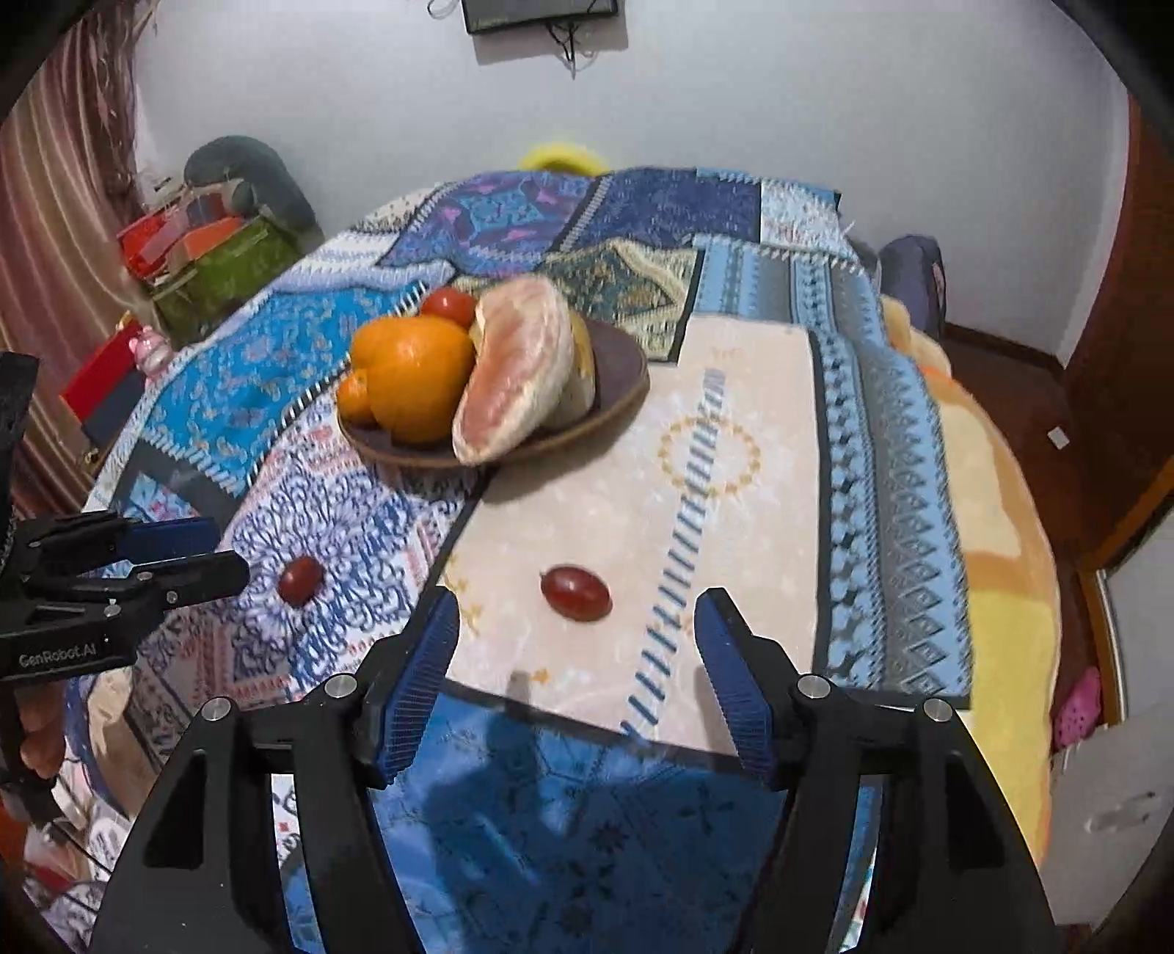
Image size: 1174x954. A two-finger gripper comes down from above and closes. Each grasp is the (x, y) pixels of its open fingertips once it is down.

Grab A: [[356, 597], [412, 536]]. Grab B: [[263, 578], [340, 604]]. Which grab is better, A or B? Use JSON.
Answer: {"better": "B", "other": "misses"}

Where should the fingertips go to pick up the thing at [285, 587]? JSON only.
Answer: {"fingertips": [[277, 610], [329, 556]]}

